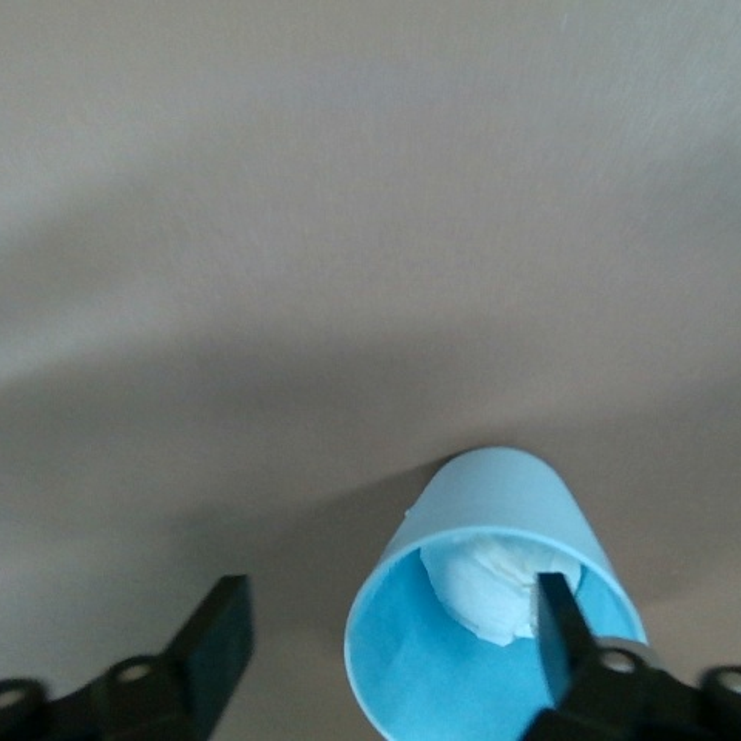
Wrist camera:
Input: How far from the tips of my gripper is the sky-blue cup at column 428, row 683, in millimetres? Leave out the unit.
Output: 36
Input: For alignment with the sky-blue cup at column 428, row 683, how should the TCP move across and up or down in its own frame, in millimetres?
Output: right 9 / down 33
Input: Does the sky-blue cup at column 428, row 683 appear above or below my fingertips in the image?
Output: below
